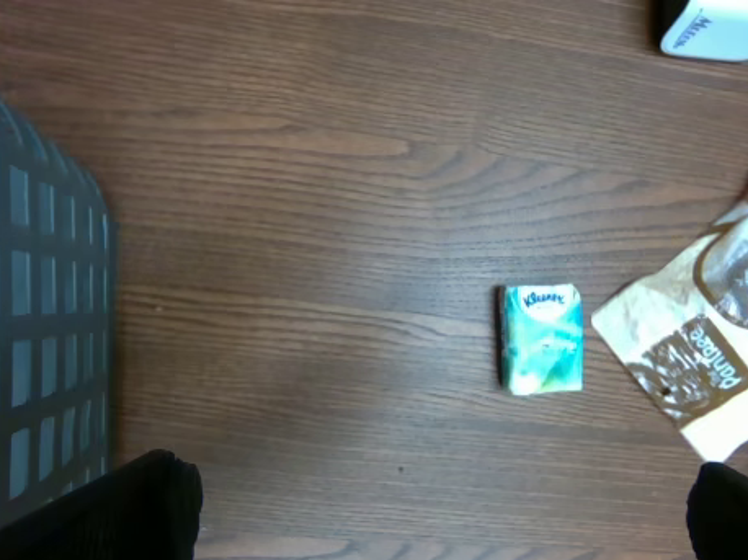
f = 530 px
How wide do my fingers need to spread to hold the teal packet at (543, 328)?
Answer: 54 millimetres
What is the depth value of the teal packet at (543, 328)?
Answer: 356 millimetres
